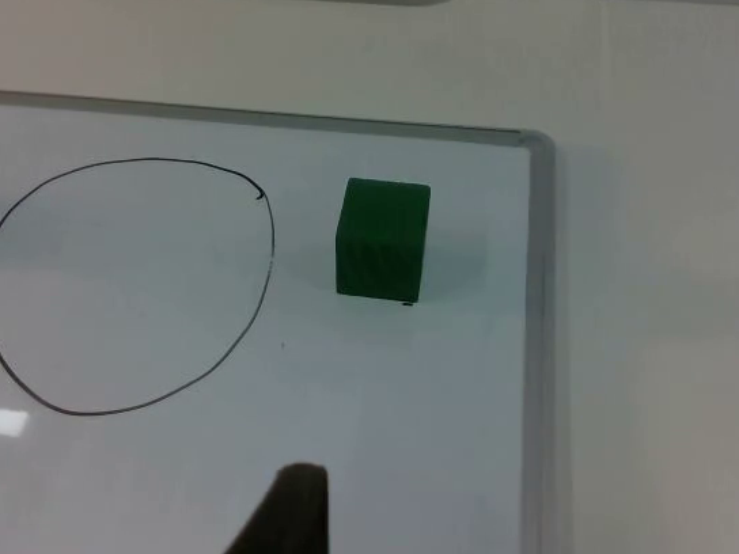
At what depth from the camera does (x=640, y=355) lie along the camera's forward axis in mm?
464

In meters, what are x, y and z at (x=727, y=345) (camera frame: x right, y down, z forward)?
(0.201, 0.039, 0.469)

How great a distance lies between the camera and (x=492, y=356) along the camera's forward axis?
0.46 meters

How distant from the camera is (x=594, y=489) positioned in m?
0.41

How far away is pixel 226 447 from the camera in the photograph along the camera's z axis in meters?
0.42

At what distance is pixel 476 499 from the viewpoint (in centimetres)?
40.0

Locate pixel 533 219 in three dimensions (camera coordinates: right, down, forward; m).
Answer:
(0.105, -0.037, 0.533)

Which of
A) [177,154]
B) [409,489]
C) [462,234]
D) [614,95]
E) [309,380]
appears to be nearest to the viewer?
[409,489]

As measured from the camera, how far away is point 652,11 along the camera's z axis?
0.70 metres

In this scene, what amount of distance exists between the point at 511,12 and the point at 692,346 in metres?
0.36

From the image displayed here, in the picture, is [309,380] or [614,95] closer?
[309,380]

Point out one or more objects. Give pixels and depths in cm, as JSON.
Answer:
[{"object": "green cube", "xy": [382, 236], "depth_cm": 45.2}]

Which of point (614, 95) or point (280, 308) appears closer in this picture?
point (280, 308)

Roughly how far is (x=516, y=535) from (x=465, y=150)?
28.5 cm

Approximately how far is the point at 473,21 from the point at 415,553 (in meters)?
0.47

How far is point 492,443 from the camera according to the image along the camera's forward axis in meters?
0.42

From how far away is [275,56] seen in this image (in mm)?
664

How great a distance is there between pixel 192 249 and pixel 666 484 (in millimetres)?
303
